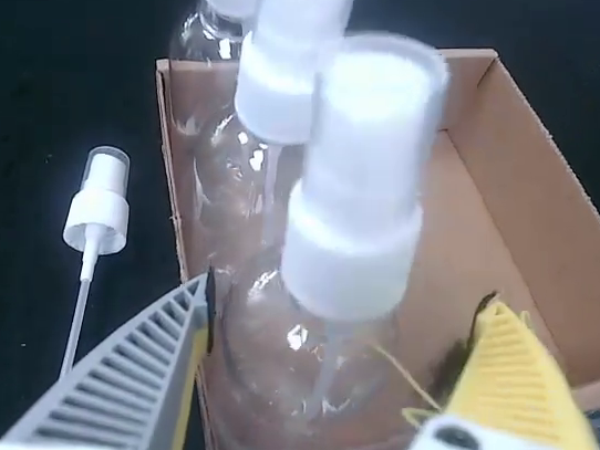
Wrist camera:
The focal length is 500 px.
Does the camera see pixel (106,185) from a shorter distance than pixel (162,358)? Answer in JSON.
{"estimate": false}
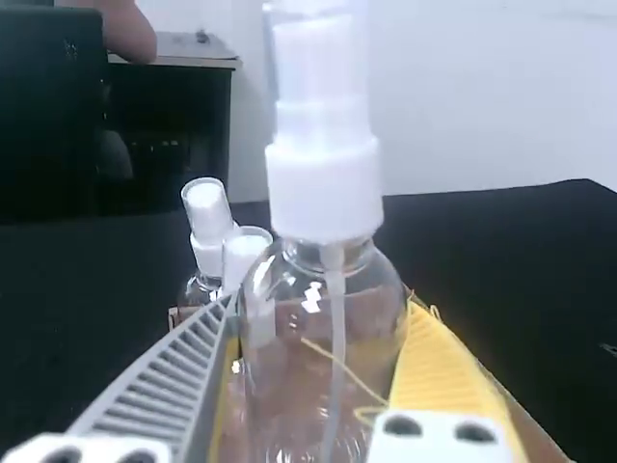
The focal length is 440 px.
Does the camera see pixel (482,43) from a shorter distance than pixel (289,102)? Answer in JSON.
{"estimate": false}
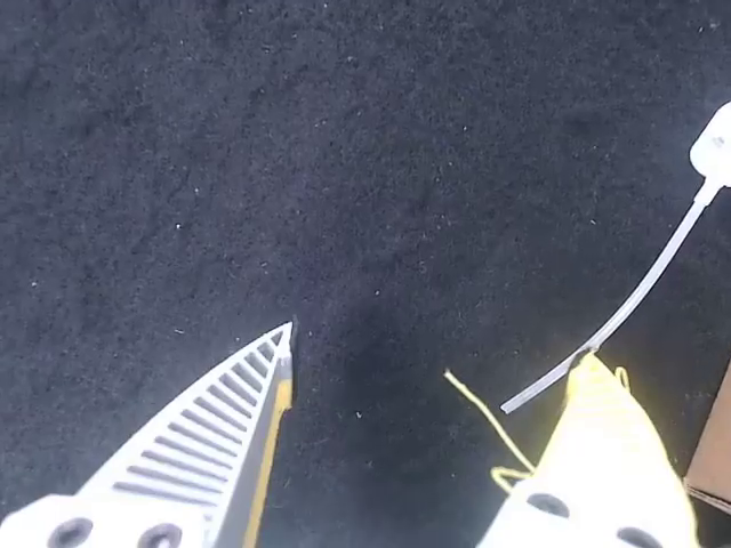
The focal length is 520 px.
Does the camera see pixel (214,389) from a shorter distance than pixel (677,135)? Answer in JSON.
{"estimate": true}
